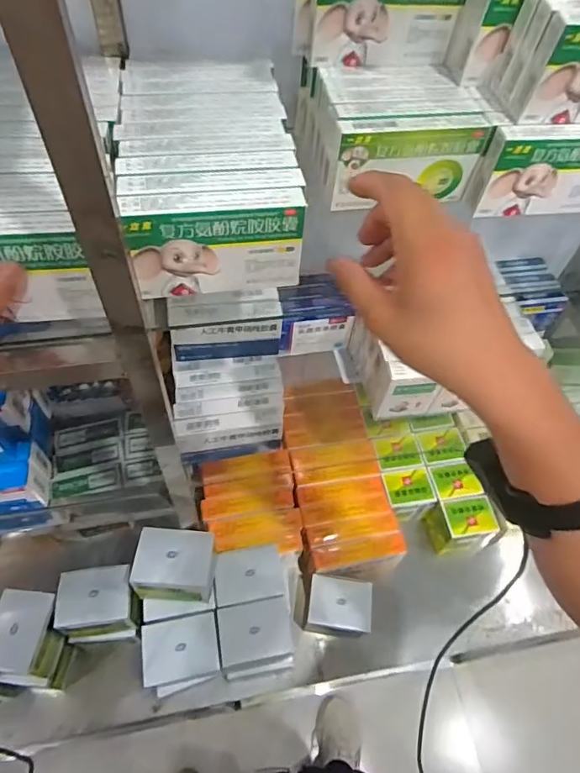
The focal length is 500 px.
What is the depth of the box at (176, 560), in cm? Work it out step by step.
Edge pixels: (131, 566), (214, 566)
Real size ≈ 11.2 cm
Apparent size = 214 - 131 = 83 px
Distance = focal length × real size / apparent size = 500 × 11.2 / 83 = 67.5 cm
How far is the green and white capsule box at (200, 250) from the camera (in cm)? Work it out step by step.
Edge pixels: (124, 238), (304, 223)
Real size ≈ 13.3 cm
Apparent size = √((304 - 124)² + (238 - 223)²) = 181 px
Distance = focal length × real size / apparent size = 500 × 13.3 / 181 = 36.7 cm
